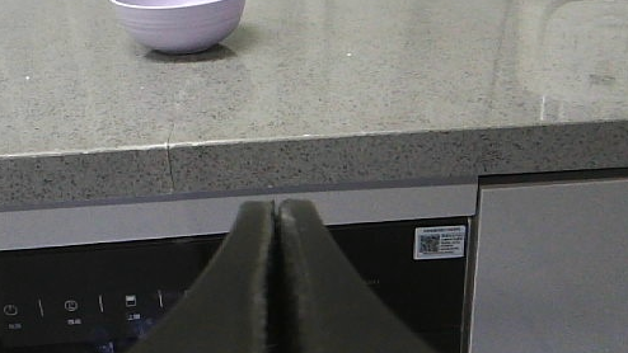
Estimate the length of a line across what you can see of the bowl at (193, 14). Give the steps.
Physical size ≈ 11.4 cm
Edges: (117, 14), (242, 14)
Size in pixels = 242 − 117 = 125 px
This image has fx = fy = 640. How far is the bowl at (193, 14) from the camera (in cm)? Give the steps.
Depth = focal length × physical size / size in pixels = 640 × 11.4 / 125 = 58.4 cm
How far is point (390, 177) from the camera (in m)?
0.455
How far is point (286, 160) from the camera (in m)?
0.446
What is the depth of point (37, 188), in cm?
44.8
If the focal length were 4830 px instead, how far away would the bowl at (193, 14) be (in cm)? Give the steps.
Depth = focal length × physical size / size in pixels = 4830 × 11.4 / 125 = 440.5 cm
